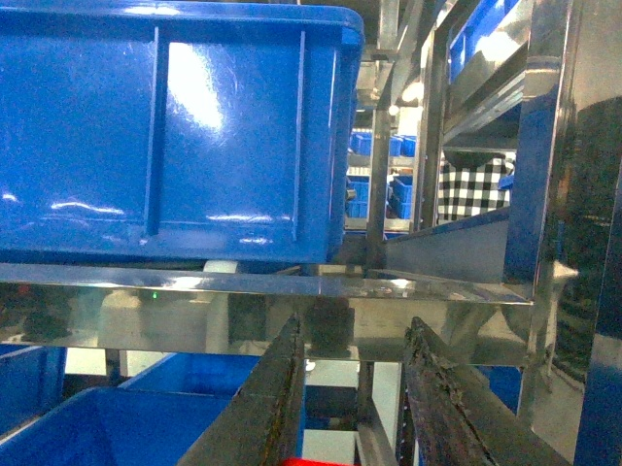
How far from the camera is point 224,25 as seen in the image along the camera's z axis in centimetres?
25.3

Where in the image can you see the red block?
[309,465]

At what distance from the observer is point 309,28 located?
25.3cm

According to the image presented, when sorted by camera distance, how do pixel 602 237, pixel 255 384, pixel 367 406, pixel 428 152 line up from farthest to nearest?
pixel 367 406
pixel 428 152
pixel 602 237
pixel 255 384

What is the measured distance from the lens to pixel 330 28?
25.3 centimetres

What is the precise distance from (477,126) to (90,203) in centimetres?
68.2

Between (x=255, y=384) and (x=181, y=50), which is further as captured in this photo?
(x=181, y=50)

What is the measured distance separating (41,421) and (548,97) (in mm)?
640

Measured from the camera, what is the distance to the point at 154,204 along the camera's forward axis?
26.0 cm

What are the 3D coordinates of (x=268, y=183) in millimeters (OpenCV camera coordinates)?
(-33, -40, 265)

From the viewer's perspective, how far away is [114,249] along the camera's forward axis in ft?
0.867

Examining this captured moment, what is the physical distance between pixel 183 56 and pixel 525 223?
240mm

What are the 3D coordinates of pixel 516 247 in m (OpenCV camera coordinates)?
(0.115, 0.003, 0.224)

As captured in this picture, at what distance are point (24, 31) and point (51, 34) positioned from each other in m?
0.017

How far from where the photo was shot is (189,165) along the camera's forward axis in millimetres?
265

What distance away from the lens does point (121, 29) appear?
10.12 inches

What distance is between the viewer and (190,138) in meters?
0.264
